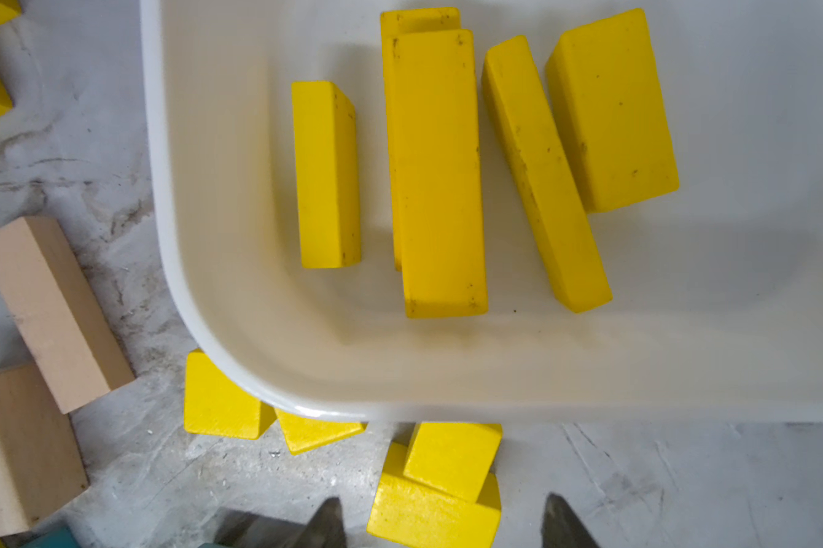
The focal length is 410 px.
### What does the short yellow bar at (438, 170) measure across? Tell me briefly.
About 2.8 centimetres across.

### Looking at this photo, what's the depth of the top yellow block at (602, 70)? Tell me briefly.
Looks like 13.7 centimetres.

